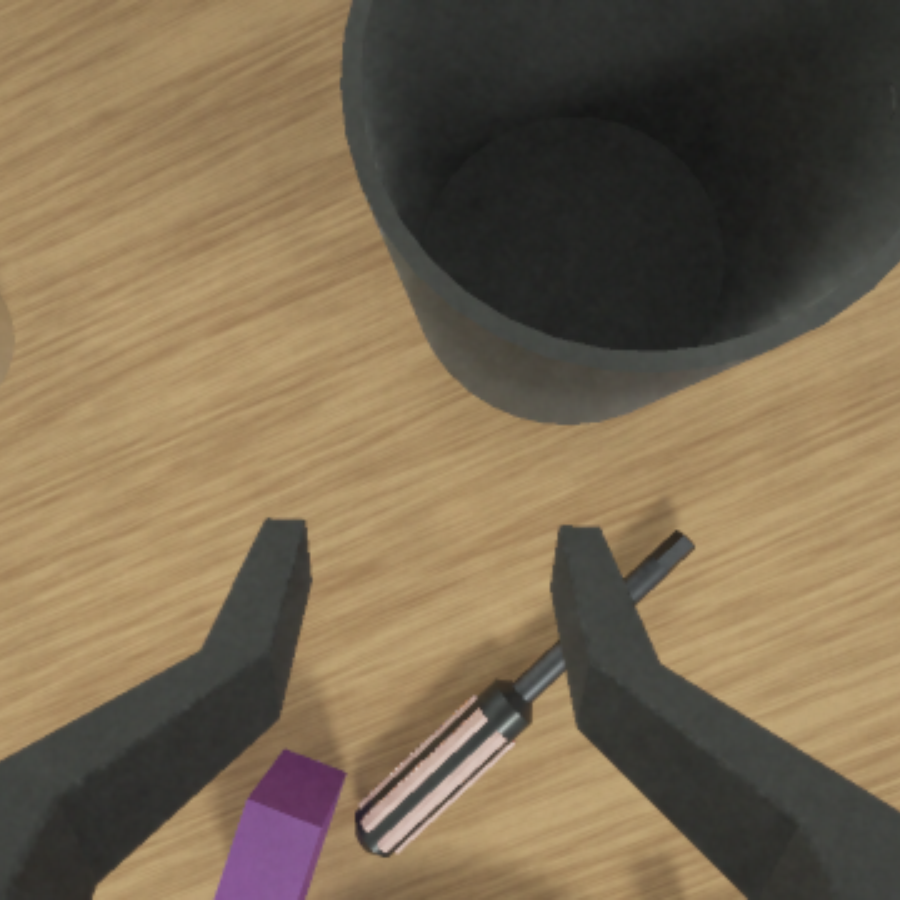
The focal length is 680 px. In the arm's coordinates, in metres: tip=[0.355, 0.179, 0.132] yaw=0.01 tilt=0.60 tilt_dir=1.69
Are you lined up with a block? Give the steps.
Block: pixel (281, 831)
Spot straight below the gripper: (458, 515)
Gap right in the picture ≈ -0.040 m
Gap up in the picture ≈ -0.075 m
Picture right, in the arm's axes = (cos(yaw), sin(yaw)) = (cos(0.01), sin(0.01)) = (1.000, 0.010)
Picture up, in the arm's axes = (-sin(yaw), cos(yaw)) = (-0.010, 1.000)
Move = gap right * picture right + gap up * picture up = -0.040 * (1.000, 0.010) + (-0.075) * (-0.010, 1.000) = (-0.039, -0.075) m
Target = tip + move = (0.355, 0.179) + (-0.039, -0.075) = (0.316, 0.104) m
Distance to move = sqrt((-0.039)^2 + (-0.075)^2) = 0.085 m
Lined up (within 0.02 m)? 0.085 >= 0.02, so no
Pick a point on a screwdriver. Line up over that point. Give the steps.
Screwdriver: pixel (478, 733)
Spot straight below the gripper: (458, 515)
Gap right in the picture ≈ 0.006 m
Gap up in the picture ≈ -0.055 m
Picture right, in the arm's axes = (cos(yaw), sin(yaw)) = (cos(0.01), sin(0.01)) = (1.000, 0.010)
Picture up, in the arm's axes = (-sin(yaw), cos(yaw)) = (-0.010, 1.000)
Move = gap right * picture right + gap up * picture up = 0.006 * (1.000, 0.010) + (-0.055) * (-0.010, 1.000) = (0.007, -0.055) m
Target = tip + move = (0.355, 0.179) + (0.007, -0.055) = (0.362, 0.124) m
Distance to move = sqrt(0.007^2 + (-0.055)^2) = 0.055 m
Lined up before the move (within 0.02 m)? 0.055 >= 0.02, so no
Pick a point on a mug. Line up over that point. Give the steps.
Mug: pixel (668, 173)
Spot straight below the gripper: (458, 515)
Gap right in the picture ≈ 0.055 m
Gap up in the picture ≈ 0.095 m
Picture right, in the arm's axes = (cos(yaw), sin(yaw)) = (cos(0.01), sin(0.01)) = (1.000, 0.010)
Picture up, in the arm's axes = (-sin(yaw), cos(yaw)) = (-0.010, 1.000)
Move = gap right * picture right + gap up * picture up = 0.055 * (1.000, 0.010) + 0.095 * (-0.010, 1.000) = (0.054, 0.096) m
Target = tip + move = (0.355, 0.179) + (0.054, 0.096) = (0.409, 0.275) m
Distance to move = sqrt(0.054^2 + 0.096^2) = 0.110 m
Lined up before the move (within 0.02 m)? 0.110 >= 0.02, so no
